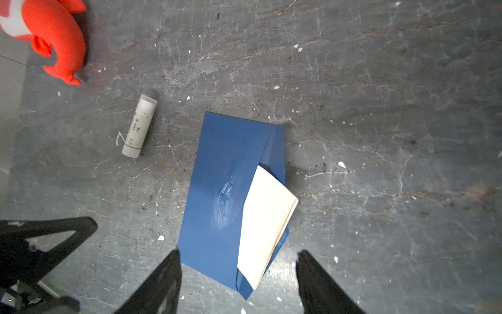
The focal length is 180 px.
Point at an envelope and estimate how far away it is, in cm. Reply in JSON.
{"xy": [241, 146], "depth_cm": 24.9}
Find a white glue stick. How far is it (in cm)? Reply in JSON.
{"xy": [147, 104], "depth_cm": 27.9}
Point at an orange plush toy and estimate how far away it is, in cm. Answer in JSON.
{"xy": [40, 22], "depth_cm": 30.7}
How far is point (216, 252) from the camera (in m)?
0.256
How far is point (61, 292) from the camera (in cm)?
36.6
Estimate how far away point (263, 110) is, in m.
0.241
